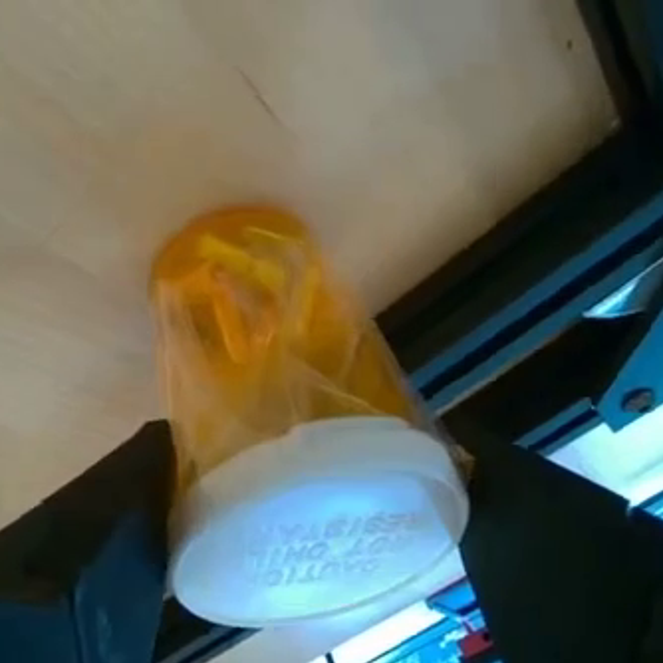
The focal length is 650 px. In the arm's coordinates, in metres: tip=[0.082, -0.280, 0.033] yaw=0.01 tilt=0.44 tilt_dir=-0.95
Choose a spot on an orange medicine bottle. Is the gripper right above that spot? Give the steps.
Orange medicine bottle: at (255, 318)
Spot straight below the gripper: (304, 462)
Offset right in the image ~ -0.005 m
Offset up in the image ~ 0.021 m
Image right, in the arm's axes = (cos(yaw), sin(yaw)) = (cos(0.01), sin(0.01)) = (1.000, 0.010)
Image up, in the arm's axes = (-sin(yaw), cos(yaw)) = (-0.010, 1.000)
Move = offset right * image right + offset up * image up = -0.005 * (1.000, 0.010) + 0.021 * (-0.010, 1.000) = (-0.005, 0.021) m
Goal = tip + move = (0.082, -0.280) + (-0.005, 0.021) = (0.077, -0.259) m
Distance to move = sqrt((-0.005)**2 + 0.021**2) = 0.022 m
Lined up (within 0.02 m)? 0.022 >= 0.02, so no
